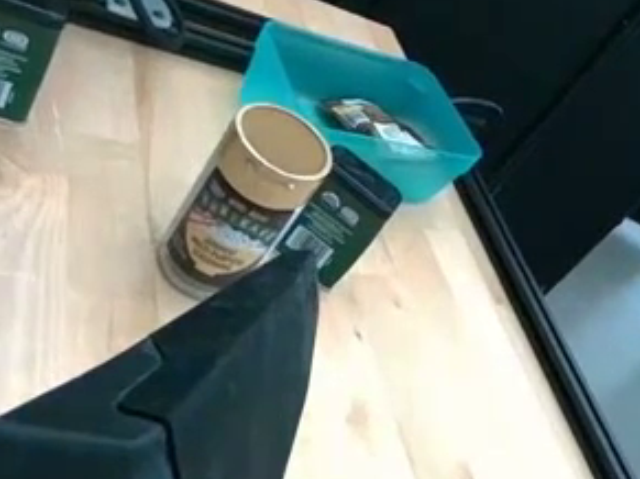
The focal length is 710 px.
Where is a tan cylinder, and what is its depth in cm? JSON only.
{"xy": [269, 168], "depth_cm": 36.1}
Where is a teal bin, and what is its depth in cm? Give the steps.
Position in the image: (309, 71)
Endpoints: (257, 38), (470, 167)
Size in the image = √((470 − 257)² + (167 − 38)²) = 249 px
Actual size ≈ 20.1 cm
Distance = focal length × actual size / size in the image = 710 × 20.1 / 249 = 57.3 cm
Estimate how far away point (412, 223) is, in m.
0.596
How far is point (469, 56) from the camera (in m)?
1.482
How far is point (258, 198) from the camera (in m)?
0.372
